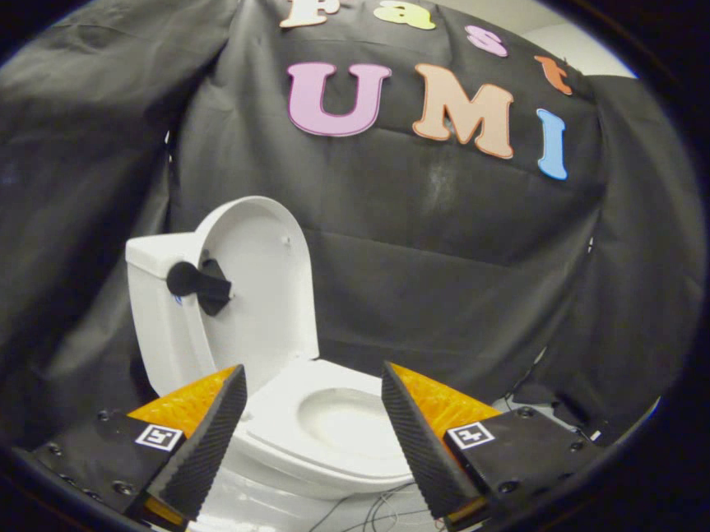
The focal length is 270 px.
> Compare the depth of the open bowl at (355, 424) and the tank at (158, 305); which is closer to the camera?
tank
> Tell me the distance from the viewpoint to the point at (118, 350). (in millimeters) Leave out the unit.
382
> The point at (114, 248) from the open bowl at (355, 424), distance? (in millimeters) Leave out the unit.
750
